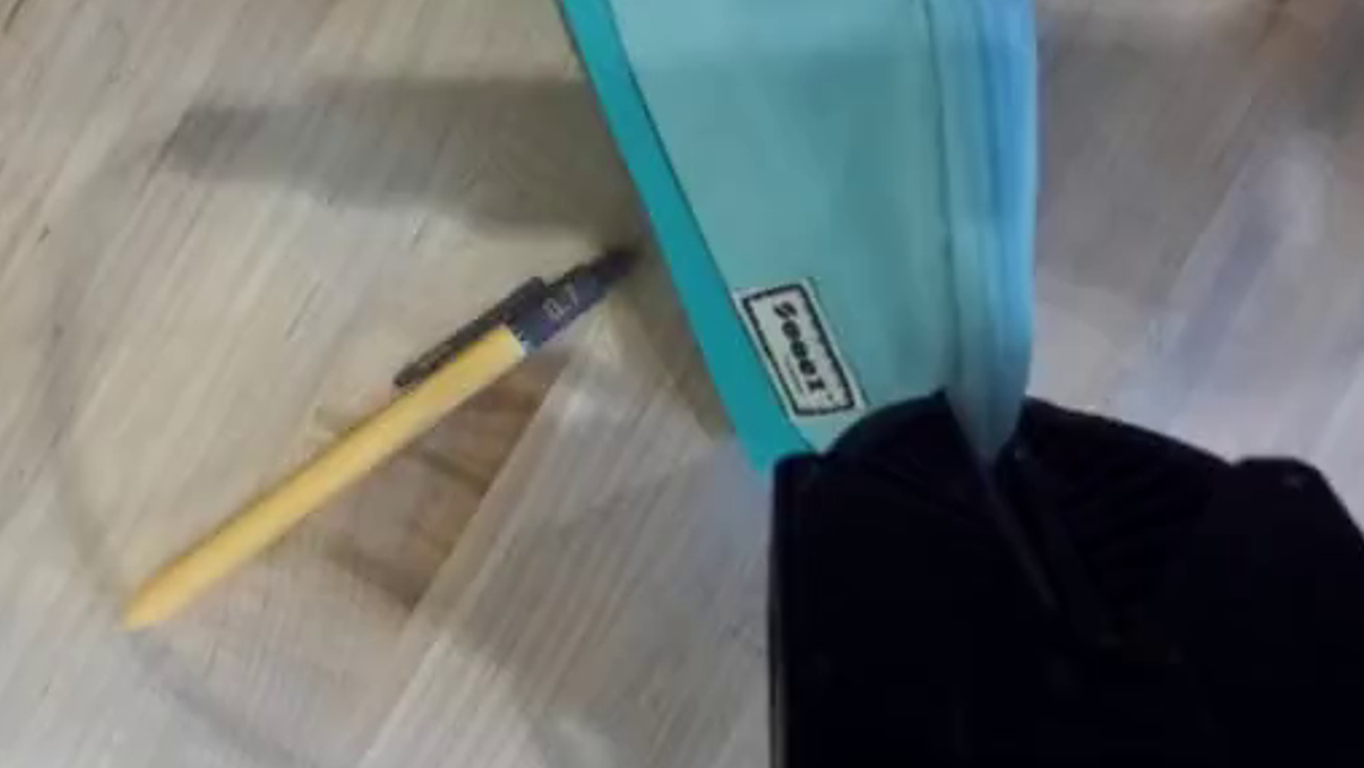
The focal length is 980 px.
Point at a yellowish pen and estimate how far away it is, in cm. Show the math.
Position in the image: (369, 452)
Edge pixels: (124, 610), (625, 248)
Apparent span = √((625 − 124)² + (610 − 248)²) = 618 px
Physical span ≈ 14.7 cm
Depth = focal length × physical span / apparent span = 980 × 14.7 / 618 = 23.3 cm
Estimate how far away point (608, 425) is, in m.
0.255
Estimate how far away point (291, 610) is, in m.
0.243
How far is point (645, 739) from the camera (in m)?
0.265
